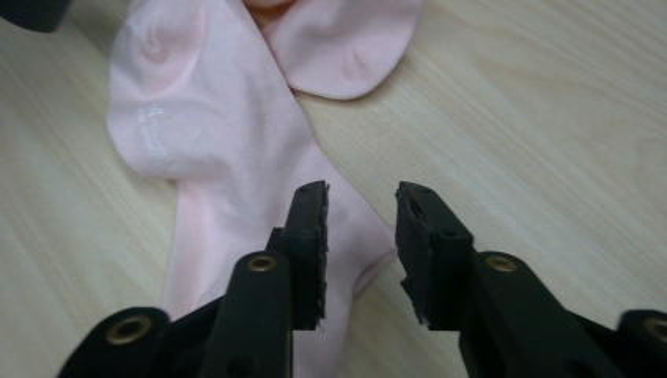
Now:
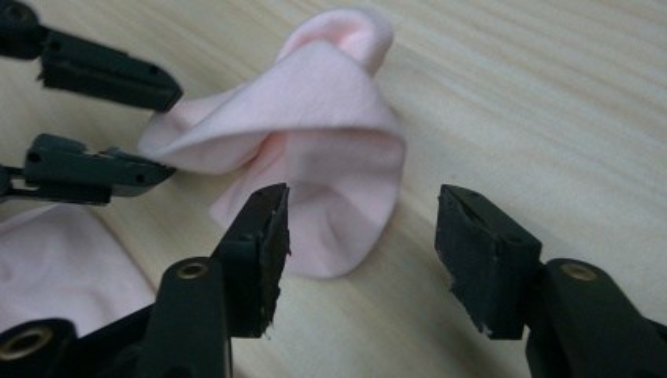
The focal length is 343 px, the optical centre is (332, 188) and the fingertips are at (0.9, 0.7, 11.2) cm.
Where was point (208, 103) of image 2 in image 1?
out of view
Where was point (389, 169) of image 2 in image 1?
[414, 9]
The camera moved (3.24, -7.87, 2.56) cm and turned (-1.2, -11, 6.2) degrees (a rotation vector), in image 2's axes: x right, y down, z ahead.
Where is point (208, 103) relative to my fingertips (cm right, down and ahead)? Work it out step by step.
In image 1: out of view, so can't triangulate
Depth ≈ 12.0 cm
Right of the camera = (x - centre x) · depth / focal length = (208 - 332) · 12.0 / 343 = -4.3 cm
Down from the camera = (y - centre y) · depth / focal length = (103 - 188) · 12.0 / 343 = -3.0 cm
Offset = (right, down, depth) - fingertips = (-4.3, -3.0, 12.0) - (0.9, 0.7, 11.2) = (-5.2, -3.7, 0.8) cm
Is that point where the fingertips would close? no
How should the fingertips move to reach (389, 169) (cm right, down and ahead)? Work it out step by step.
In image 1: (414, 9)
Lens distortion: small
Corrected for the turn = (414, 9) rotated by (1.2, 11, -6.2) degrees = (467, -24)
Parallax in y = -24 - 169 = -193 px
Pixels from centre = -24 - 188 = -212 px
Depth = (focal length · move down - pixels from centre · move ahead) / parallax = (343 · (-7.87) - (-212) · 2.56) / (-193) = (-2699.41 - (-542.72)) / (-193) = -2156.69 / (-193) = 11.2 cm
Right of the camera = (x - centre x) · depth / focal length = (389 - 332) · 11.2 / 343 = 1.9 cm
Down from the camera = (y - centre y) · depth / focal length = (169 - 188) · 11.2 / 343 = -0.6 cm
Offset = (right, down, depth) - fingertips = (1.9, -0.6, 11.2) - (0.9, 0.7, 11.2) = (1.0, -1.3, 0.0) cm
Is that point where the fingertips would close? maybe
